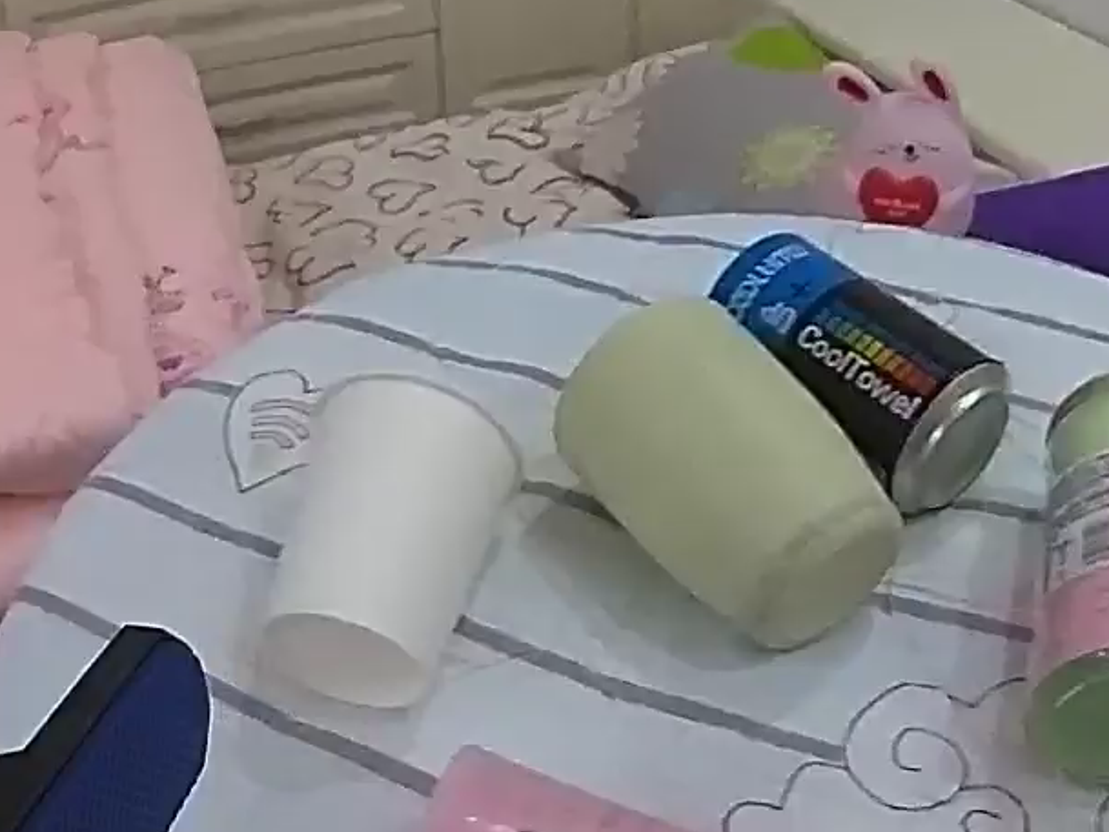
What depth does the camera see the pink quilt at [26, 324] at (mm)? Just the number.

801

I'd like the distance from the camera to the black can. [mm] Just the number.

369

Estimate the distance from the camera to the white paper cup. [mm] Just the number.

330

